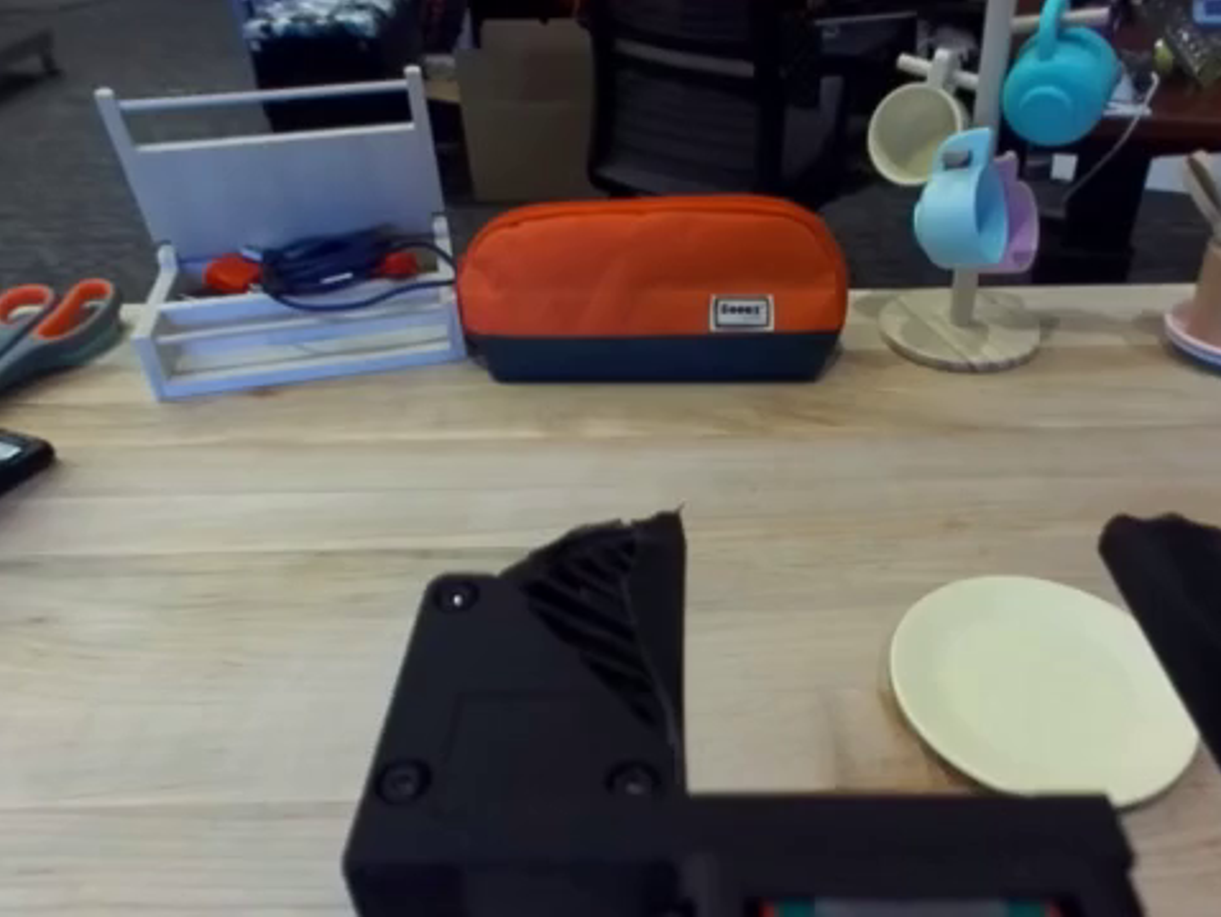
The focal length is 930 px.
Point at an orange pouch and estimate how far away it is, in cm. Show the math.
Location: (678, 287)
Endpoints: (458, 288), (846, 288)
Apparent size = 846 - 458 = 388 px
Actual size ≈ 23.1 cm
Distance from the camera = focal length · actual size / apparent size = 930 · 23.1 / 388 = 55.4 cm
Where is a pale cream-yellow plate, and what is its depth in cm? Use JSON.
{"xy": [1030, 683], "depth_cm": 37.0}
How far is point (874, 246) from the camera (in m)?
2.718
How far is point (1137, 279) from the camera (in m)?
2.492
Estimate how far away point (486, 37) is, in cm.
283.9
